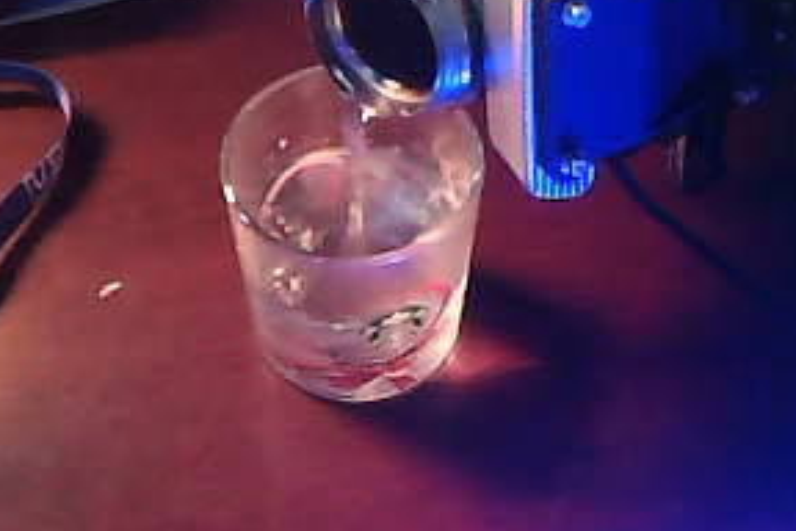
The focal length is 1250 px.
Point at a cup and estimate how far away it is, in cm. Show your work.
Location: (349, 206)
Edge pixels: (231, 218), (469, 254)
Span in pixels = √((469 − 231)² + (254 − 218)²) = 241 px
Real span ≈ 7.4 cm
Depth = focal length × real span ÷ span in pixels = 1250 × 7.4 ÷ 241 = 38.4 cm
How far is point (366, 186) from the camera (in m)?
0.425
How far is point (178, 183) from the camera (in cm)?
47.6
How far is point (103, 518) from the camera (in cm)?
40.2
